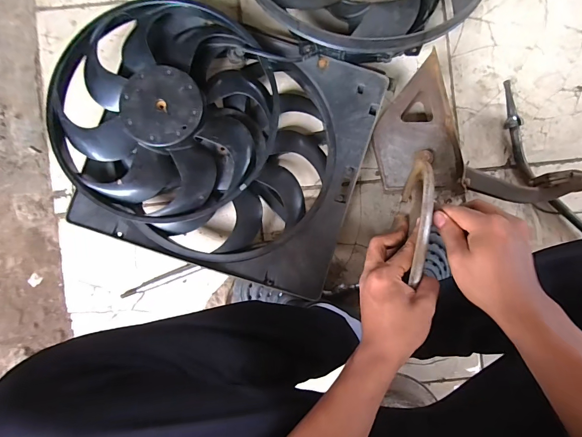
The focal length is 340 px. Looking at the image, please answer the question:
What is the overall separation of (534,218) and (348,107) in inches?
16.43

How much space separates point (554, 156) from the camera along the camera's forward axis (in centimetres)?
61.6

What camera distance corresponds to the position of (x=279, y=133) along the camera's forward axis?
656 mm

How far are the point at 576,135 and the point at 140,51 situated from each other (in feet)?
2.646

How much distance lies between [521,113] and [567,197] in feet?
0.622

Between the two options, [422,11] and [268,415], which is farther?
[422,11]

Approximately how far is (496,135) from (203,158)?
21.63 inches

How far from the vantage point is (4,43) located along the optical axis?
0.693 m

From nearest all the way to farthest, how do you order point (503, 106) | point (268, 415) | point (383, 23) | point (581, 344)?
point (581, 344)
point (268, 415)
point (383, 23)
point (503, 106)

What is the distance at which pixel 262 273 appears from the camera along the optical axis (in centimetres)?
58.7

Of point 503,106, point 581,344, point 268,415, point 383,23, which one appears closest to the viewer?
point 581,344

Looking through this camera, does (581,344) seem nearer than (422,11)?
Yes

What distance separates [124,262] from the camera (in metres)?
0.684

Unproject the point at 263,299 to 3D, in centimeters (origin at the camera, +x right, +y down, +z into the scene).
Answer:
(-4.6, 14.8, 61.0)

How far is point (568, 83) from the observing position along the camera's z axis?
0.631 meters

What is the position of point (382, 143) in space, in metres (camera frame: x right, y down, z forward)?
(0.165, -0.131, 0.603)

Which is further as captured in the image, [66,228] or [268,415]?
[66,228]

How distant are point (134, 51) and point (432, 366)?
30.53 inches

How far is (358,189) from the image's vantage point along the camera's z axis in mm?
664

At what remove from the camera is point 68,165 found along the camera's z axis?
1.942ft

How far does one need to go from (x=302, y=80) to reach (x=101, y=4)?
1.300 ft

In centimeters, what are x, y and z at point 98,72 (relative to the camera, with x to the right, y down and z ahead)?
(-30.3, -22.9, 60.0)

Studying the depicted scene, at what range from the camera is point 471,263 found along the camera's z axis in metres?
0.318
